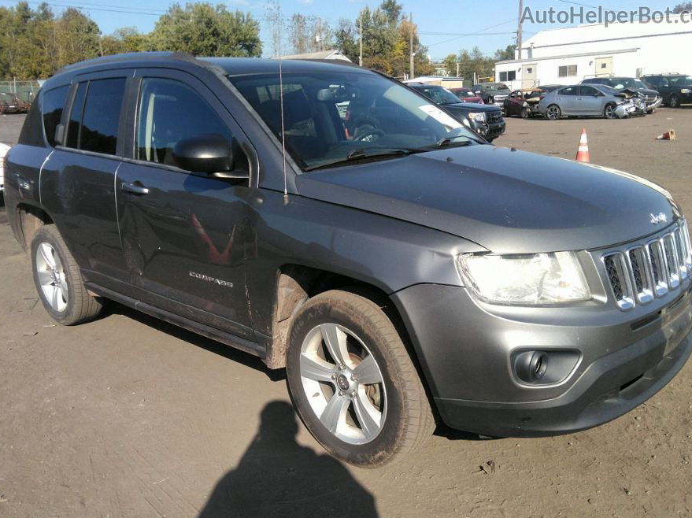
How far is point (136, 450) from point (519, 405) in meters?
2.03

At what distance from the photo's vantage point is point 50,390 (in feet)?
13.5

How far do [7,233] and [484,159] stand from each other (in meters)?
7.77

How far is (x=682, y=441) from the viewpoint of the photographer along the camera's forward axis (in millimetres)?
3185

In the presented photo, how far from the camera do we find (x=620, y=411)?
2.69 metres

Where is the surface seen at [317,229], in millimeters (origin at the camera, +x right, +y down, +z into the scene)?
(-130, -134, 2934)

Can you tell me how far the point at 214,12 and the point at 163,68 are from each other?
50148 mm

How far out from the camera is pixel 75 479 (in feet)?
10.3

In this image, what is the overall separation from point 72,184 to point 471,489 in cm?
331

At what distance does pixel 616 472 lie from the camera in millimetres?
2983

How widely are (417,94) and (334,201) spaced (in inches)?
77.5

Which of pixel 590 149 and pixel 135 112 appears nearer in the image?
pixel 135 112

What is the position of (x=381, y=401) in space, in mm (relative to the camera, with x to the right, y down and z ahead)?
(167, 669, 3000)

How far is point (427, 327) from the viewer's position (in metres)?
2.61

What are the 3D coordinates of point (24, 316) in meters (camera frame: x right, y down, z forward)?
(-2.78, 0.49, 5.53)

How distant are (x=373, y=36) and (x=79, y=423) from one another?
75058 millimetres

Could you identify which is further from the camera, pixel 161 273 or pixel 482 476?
pixel 161 273

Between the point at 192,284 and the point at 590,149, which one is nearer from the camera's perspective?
the point at 192,284

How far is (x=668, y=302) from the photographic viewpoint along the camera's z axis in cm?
285

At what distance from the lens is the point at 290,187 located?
312cm

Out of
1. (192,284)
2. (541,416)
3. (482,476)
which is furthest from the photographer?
(192,284)

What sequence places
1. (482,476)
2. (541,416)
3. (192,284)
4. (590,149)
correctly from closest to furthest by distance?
(541,416) → (482,476) → (192,284) → (590,149)

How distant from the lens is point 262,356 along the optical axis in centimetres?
343
